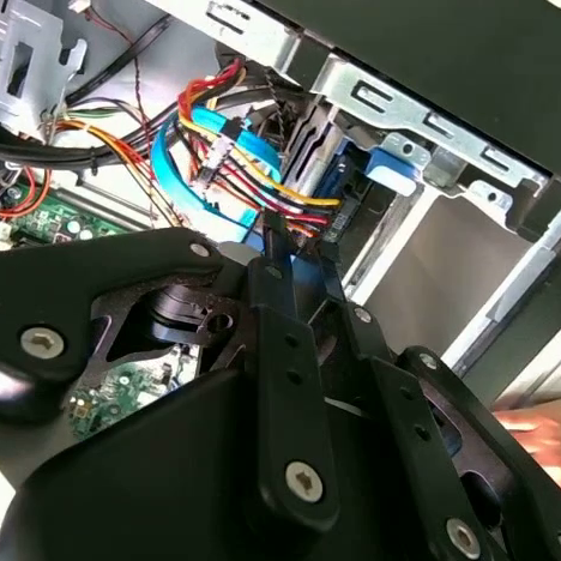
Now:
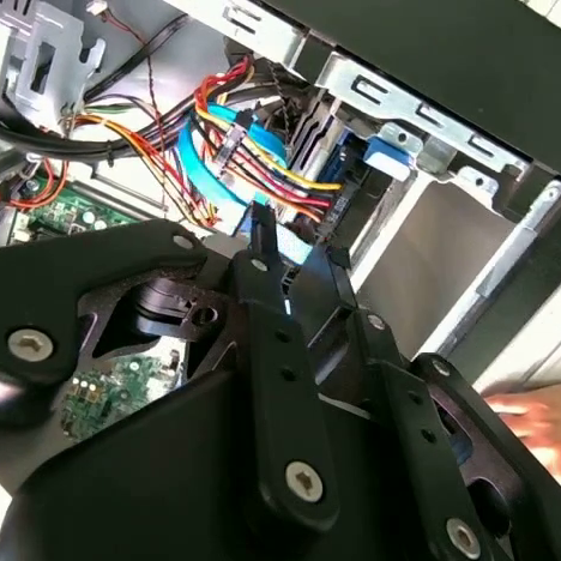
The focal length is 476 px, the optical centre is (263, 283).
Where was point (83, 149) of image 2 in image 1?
[65, 156]
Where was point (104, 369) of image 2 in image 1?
[94, 383]
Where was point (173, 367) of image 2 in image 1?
[164, 381]
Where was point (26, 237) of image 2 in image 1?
[8, 248]
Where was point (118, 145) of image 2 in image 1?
[102, 152]
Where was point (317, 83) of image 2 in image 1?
[312, 89]
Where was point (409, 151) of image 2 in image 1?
[415, 163]
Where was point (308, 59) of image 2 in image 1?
[303, 62]
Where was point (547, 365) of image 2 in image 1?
[553, 377]
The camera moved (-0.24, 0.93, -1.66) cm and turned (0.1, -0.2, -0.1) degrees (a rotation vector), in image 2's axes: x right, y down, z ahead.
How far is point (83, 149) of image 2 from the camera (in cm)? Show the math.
Same point in image 1: (65, 156)
Lens distortion: small
Corrected for the turn = (65, 156) rotated by (-0.1, 0.2, 0.1) degrees = (67, 157)
Disparity in x = 67 - 83 = -16 px
Pixels from centre = 67 - 263 = -196 px
Depth = (focal length * move right - pixels from centre * move ahead) / disparity = (476 * (-0.24) - (-196) * (-1.66)) / (-16) = (-114.24 - 325.36) / (-16) = -439.6 / (-16) = 27.5 cm
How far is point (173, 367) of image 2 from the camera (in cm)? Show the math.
Same point in image 1: (164, 381)
Lens distortion: small
Corrected for the turn = (164, 381) rotated by (-0.1, 0.2, 0.1) degrees = (166, 382)
Disparity in y = 382 - 367 = 15 px
Pixels from centre = 382 - 283 = 99 px
Depth = (focal length * move down - pixels from centre * move ahead) / disparity = (476 * 0.93 - 99 * (-1.66)) / 15 = (442.68 - (-164.34)) / 15 = 607.02 / 15 = 40.5 cm
